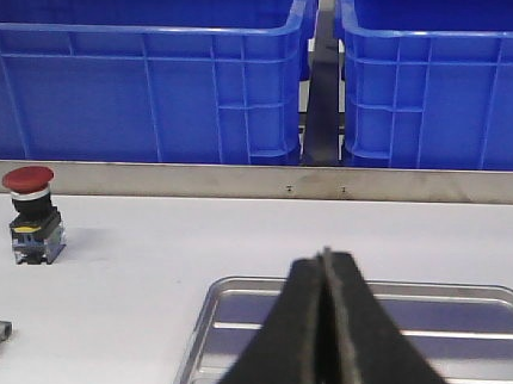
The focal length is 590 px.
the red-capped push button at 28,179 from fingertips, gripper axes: left: 9.2 inches / down: 4.9 inches / forward: 13.1 inches
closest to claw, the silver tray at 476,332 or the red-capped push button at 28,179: the silver tray
